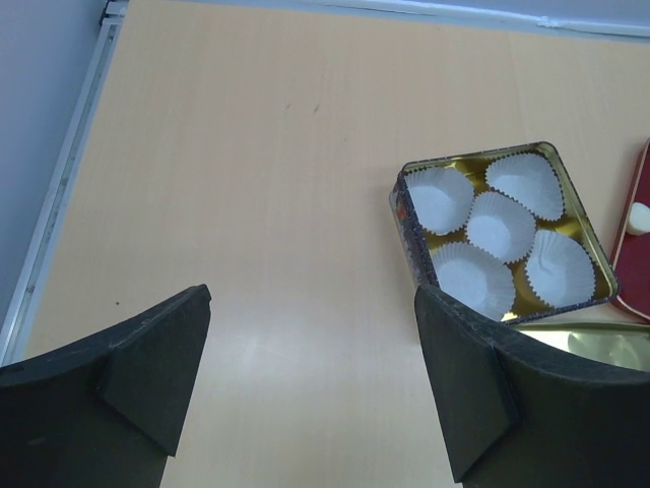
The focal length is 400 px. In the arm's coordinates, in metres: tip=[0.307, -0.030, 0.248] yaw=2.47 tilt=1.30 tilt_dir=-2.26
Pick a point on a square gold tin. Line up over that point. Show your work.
Square gold tin: at (420, 243)
Spot straight below the gripper: (306, 368)
Offset right in the image ≈ 0.102 m
Offset up in the image ≈ 0.105 m
Image right, in the arm's axes = (cos(yaw), sin(yaw)) = (cos(2.47), sin(2.47)) = (-0.783, 0.622)
Image up, in the arm's axes = (-sin(yaw), cos(yaw)) = (-0.622, -0.783)
Move = offset right · image right + offset up · image up = 0.102 · (-0.783, 0.622) + 0.105 · (-0.622, -0.783) = (-0.145, -0.019) m
New position = tip + move = (0.307, -0.030) + (-0.145, -0.019) = (0.162, -0.049) m
Distance to move = √((-0.145)² + (-0.019)²) = 0.146 m
Lined up before the move (within 0.02 m)? 0.146 ≥ 0.02, so no
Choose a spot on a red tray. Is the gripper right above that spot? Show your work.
Red tray: at (631, 256)
Spot straight below the gripper: (306, 368)
Offset right in the image ≈ 0.345 m
Offset up in the image ≈ 0.116 m
Image right, in the arm's axes = (cos(yaw), sin(yaw)) = (cos(2.47), sin(2.47)) = (-0.783, 0.622)
Image up, in the arm's axes = (-sin(yaw), cos(yaw)) = (-0.622, -0.783)
Move = offset right · image right + offset up · image up = 0.345 · (-0.783, 0.622) + 0.116 · (-0.622, -0.783) = (-0.342, 0.124) m
New position = tip + move = (0.307, -0.030) + (-0.342, 0.124) = (-0.035, 0.094) m
Distance to move = √((-0.342)² + 0.124²) = 0.364 m
Lined up (within 0.02 m)? 0.364 ≥ 0.02, so no
